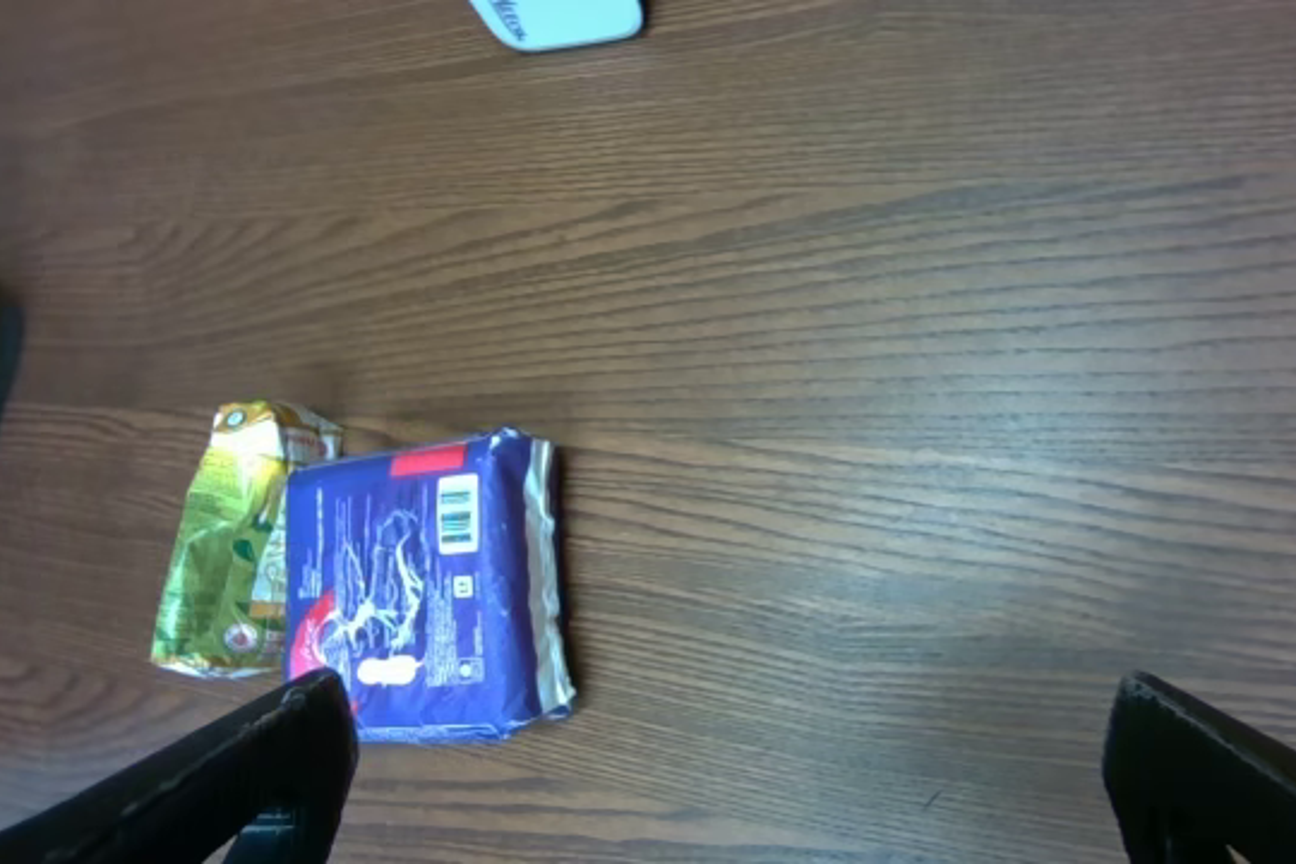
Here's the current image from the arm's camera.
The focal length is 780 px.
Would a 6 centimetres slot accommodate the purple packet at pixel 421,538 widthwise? Nope.
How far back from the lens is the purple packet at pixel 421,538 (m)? 0.335 metres.
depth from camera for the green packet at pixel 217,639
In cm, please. 38.1 centimetres.
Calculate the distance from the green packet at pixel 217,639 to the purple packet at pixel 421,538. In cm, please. 14.0 centimetres.
